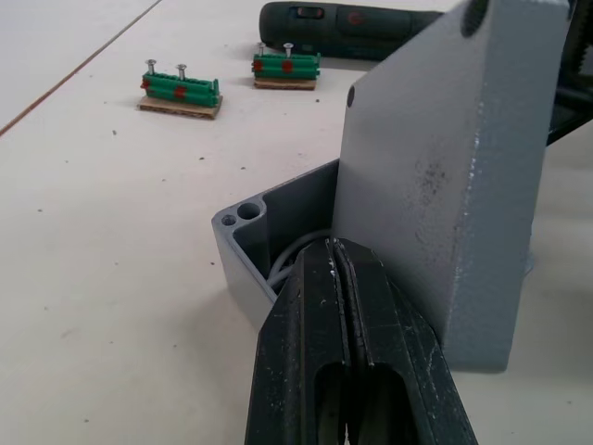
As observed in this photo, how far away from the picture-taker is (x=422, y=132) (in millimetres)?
75

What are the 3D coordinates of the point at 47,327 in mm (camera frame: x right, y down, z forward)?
(-89, 38, 128)

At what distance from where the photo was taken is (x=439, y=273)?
2.63 inches

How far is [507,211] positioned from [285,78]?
0.723 feet

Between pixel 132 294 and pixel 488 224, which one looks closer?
pixel 488 224

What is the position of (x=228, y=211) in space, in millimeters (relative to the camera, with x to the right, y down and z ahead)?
(-22, -3, 116)

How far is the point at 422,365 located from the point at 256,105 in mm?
207

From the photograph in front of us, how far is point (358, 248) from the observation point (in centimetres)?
8.3

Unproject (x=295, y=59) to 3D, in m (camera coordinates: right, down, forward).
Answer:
(-0.002, -0.109, 0.249)

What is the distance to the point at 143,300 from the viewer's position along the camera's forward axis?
0.137 metres

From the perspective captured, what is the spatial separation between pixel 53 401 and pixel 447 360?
0.117 m

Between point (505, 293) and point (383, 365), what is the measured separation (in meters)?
0.025

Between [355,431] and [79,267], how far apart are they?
0.128m

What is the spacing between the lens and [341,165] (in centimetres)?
12.7

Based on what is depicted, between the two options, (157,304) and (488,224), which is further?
(157,304)

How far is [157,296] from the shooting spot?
0.138 meters

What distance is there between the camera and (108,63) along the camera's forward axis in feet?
0.864

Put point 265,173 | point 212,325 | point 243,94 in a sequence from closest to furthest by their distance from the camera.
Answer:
1. point 212,325
2. point 265,173
3. point 243,94

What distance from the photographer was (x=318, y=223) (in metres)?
0.144

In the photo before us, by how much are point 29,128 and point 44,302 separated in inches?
4.91

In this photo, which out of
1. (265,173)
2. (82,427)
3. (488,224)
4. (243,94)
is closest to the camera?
(488,224)

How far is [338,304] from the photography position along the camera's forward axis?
69 millimetres

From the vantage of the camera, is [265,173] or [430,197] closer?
[430,197]
